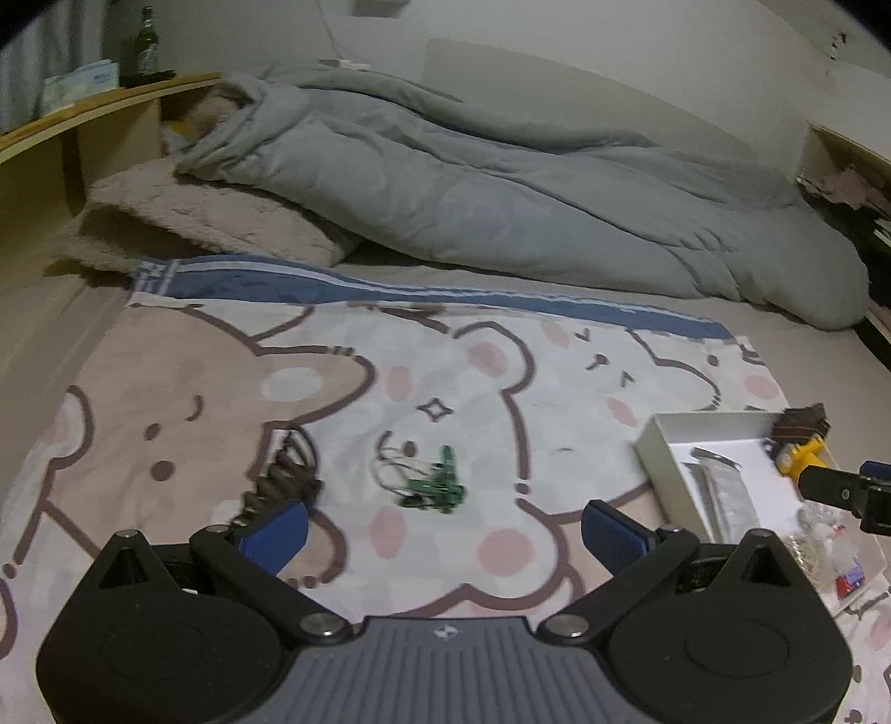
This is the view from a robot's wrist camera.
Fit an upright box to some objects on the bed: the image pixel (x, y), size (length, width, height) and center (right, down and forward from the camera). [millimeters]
1. green toy: [440, 489], [61, 47, 22], [-16, 101, 328] mm

